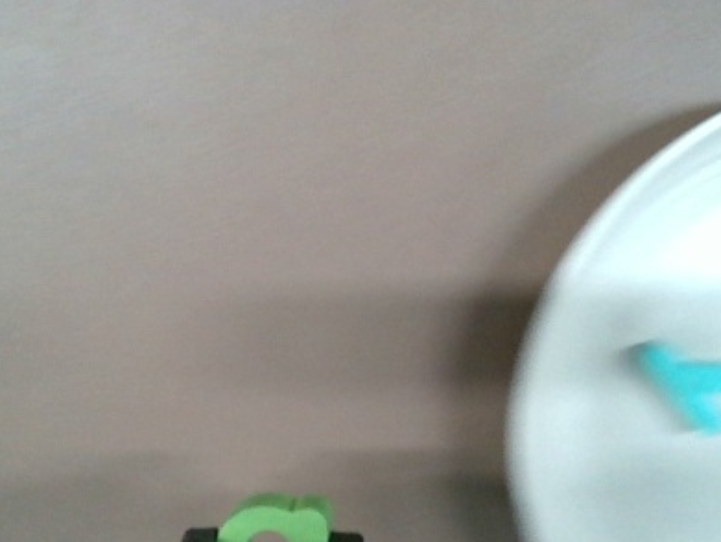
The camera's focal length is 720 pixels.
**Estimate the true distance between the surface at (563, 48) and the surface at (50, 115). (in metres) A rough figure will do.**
0.15m.

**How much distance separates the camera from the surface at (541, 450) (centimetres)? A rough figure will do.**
21cm.

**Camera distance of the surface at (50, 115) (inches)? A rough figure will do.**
8in.

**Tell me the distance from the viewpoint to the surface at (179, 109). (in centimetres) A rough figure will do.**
21cm.

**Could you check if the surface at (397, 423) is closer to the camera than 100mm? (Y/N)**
N.

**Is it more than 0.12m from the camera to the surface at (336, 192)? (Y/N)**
Y.

